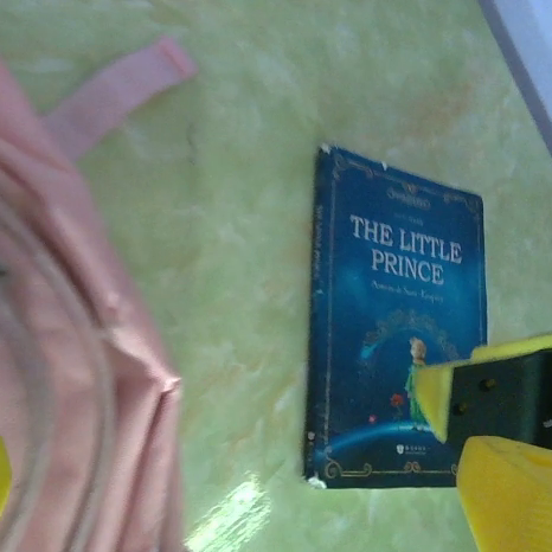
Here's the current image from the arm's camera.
L/R offset from the jaws to the pink strap @ x=121, y=88 (mm; count right as positive): -62
the blue paperback @ x=397, y=249 left/right of gripper: right
the pink strap @ x=121, y=88 approach depth from the fingertips (mm): 198
fingertip plane to the blue paperback @ x=397, y=249 (mm): 219
